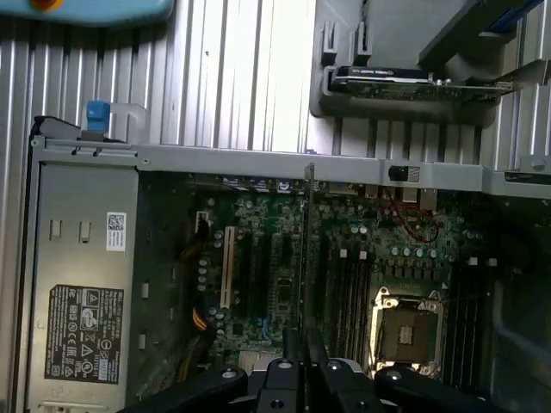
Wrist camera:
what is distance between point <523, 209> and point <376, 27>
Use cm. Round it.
24 cm.

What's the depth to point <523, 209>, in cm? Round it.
29 cm.

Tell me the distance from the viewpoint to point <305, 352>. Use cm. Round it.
13 cm.

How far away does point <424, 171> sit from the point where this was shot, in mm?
217 mm.

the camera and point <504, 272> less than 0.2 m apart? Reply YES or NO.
NO.

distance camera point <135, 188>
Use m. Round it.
0.22 m.

